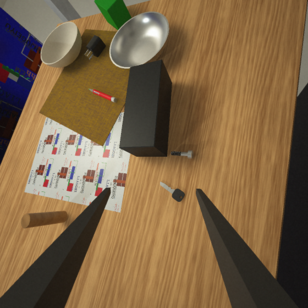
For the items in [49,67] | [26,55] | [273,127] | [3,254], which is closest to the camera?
[273,127]

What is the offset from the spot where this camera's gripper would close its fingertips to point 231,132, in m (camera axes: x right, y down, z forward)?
(0.129, -0.060, 0.161)

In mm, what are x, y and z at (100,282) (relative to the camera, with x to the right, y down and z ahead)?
(-96, 229, 295)

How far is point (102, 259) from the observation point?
30.4cm

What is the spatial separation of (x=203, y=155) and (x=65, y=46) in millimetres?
542

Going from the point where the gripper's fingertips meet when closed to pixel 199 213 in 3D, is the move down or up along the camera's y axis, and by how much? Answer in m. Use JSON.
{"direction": "down", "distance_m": 0.070}

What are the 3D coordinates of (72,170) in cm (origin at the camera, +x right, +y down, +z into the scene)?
(-19.1, 3.8, 38.6)

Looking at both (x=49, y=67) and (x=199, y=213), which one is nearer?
(x=199, y=213)

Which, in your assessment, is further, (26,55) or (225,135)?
(26,55)

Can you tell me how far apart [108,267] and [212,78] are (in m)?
0.394

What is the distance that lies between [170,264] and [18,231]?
0.383m

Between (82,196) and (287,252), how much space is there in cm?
61.8

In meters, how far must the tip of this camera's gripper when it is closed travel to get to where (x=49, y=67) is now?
0.617

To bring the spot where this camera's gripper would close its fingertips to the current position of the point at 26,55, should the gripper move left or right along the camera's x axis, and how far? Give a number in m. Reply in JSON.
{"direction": "left", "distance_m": 0.525}

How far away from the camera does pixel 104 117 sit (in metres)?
0.387

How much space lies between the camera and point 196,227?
0.850 ft

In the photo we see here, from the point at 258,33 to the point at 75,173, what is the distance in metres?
0.462

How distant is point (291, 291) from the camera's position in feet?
1.448

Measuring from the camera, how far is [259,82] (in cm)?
27.8

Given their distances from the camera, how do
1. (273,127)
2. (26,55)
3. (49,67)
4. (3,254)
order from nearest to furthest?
(273,127)
(3,254)
(49,67)
(26,55)

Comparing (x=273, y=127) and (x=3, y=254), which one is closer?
(x=273, y=127)

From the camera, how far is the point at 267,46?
0.943 feet

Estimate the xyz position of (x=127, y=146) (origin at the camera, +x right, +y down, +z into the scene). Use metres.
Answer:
(-0.042, -0.013, 0.265)

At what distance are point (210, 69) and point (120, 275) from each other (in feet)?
1.339

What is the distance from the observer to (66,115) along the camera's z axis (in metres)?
0.439

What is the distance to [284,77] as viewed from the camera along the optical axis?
26.5cm

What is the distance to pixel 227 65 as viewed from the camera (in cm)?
30.6
